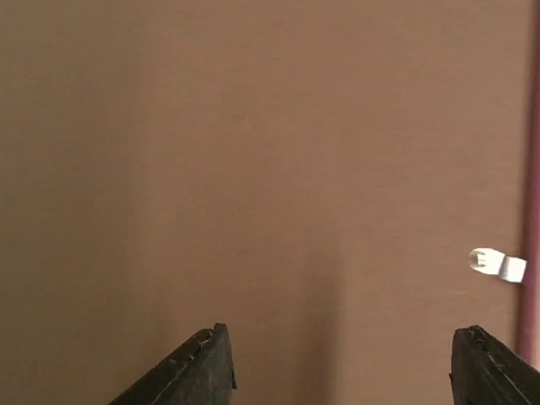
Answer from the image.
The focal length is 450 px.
Query: How far is the fingertip position from the small metal clip @ x=497, y=265 in cm?
Result: 7.8 cm, roughly.
